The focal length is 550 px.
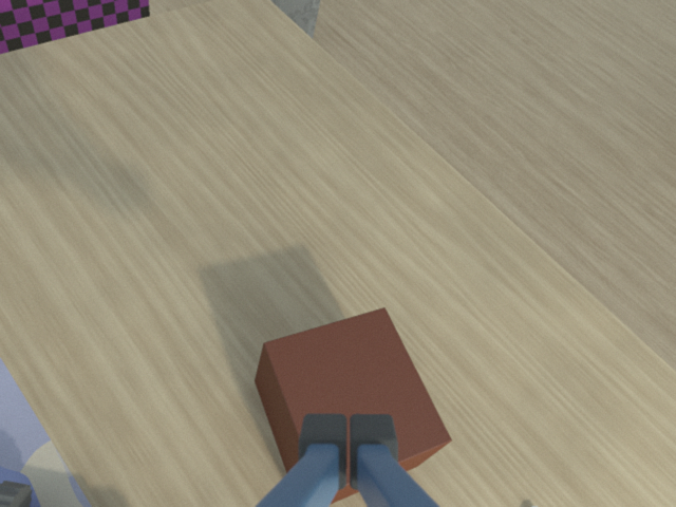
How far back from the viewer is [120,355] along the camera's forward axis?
0.24 metres

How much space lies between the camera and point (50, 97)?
311 millimetres

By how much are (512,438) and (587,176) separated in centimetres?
179.9

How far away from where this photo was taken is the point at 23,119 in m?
0.30

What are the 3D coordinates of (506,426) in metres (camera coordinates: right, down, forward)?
(0.079, 0.081, 0.257)

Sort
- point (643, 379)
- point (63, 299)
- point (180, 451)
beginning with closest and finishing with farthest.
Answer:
point (180, 451) → point (63, 299) → point (643, 379)

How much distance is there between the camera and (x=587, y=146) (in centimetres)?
194.5

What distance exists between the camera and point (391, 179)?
33.2cm

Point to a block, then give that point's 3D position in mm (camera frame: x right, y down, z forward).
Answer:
[348,386], at (4, 50, 208)

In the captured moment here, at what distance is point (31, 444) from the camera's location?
0.690 feet

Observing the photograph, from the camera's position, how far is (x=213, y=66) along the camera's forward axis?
0.35 meters

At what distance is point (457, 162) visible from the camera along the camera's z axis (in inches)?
68.93

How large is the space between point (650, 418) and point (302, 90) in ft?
0.90

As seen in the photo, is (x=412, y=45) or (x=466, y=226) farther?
(x=412, y=45)

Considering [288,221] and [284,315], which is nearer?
[284,315]

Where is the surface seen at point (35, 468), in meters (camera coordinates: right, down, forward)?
(-0.114, 0.081, 0.206)

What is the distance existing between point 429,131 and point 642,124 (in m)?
0.92

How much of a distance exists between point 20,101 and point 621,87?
94.34 inches
